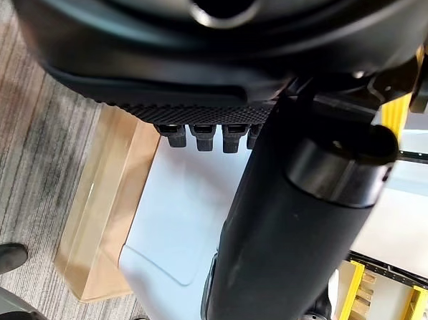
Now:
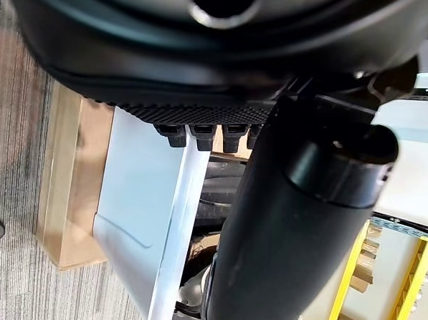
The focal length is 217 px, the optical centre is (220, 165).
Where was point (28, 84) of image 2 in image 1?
[77, 122]
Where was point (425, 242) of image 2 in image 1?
[418, 292]
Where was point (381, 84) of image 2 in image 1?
on the gripper
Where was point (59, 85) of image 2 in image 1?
[106, 126]
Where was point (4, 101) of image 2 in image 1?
[54, 135]
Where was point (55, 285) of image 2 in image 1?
[60, 315]
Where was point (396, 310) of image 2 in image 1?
out of view
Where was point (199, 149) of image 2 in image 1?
on the gripper
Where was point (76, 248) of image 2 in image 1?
[99, 282]
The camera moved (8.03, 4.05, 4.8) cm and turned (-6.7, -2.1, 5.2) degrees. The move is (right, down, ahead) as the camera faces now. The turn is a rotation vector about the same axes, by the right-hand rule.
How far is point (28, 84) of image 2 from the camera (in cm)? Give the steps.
Same point in image 1: (77, 122)
Lens distortion: small
Corrected for the turn = (77, 122) rotated by (6.7, 2.1, -5.2) degrees = (80, 109)
Disparity in x = 80 − 28 = 52 px
Pixels from centre = 80 − 220 = -140 px
Depth = (focal length × move right − pixels from centre × move ahead) / disparity = (217 × 8.03 − (-140) × 4.8) / 52 = (1742.51 − (-672)) / 52 = 2414.51 / 52 = 46.4 cm
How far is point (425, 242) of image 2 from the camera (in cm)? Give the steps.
Same point in image 1: (418, 292)
Lens distortion: small
Corrected for the turn = (418, 292) rotated by (6.7, 2.1, -5.2) degrees = (431, 246)
Disparity in x = 431 − 425 = 6 px, too small to triangulate
Depth ≈ 111.0 cm
